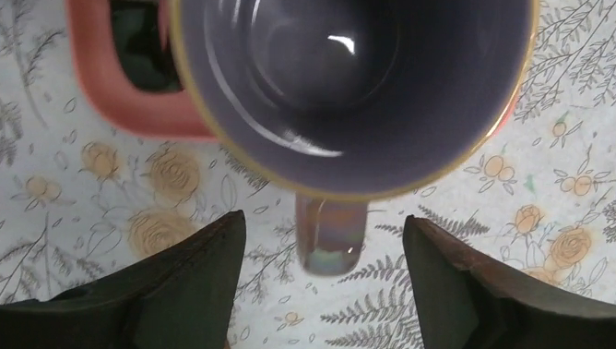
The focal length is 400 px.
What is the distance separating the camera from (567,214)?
0.784ft

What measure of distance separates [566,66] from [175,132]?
0.216m

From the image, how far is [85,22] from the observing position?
0.194 metres

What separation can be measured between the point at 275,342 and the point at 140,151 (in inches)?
5.78

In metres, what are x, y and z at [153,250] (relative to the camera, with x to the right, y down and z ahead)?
(-0.090, 0.045, 0.237)

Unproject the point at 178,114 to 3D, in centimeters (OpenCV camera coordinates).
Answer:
(-6.7, -3.1, 20.9)

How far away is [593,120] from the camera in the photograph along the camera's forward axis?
8.67 inches

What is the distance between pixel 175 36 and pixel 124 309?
0.059 metres

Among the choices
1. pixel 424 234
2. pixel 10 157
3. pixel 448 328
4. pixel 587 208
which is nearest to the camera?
pixel 448 328

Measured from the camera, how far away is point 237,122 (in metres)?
0.098

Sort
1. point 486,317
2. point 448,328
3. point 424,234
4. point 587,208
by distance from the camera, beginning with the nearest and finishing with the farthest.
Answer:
1. point 486,317
2. point 448,328
3. point 424,234
4. point 587,208

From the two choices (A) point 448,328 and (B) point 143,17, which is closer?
(A) point 448,328

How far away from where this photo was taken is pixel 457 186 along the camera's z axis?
0.230 meters

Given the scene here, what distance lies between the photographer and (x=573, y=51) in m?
0.208

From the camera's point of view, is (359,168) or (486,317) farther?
(359,168)

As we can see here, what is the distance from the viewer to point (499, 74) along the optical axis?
0.095 metres

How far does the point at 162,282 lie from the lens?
0.084 metres

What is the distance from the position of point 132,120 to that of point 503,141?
20.3 centimetres

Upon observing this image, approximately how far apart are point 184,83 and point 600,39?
0.226m

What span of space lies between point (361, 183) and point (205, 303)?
0.168 feet

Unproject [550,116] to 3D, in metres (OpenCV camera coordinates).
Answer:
(0.139, -0.033, 0.219)

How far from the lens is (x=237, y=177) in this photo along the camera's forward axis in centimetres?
22.4

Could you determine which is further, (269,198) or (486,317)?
(269,198)
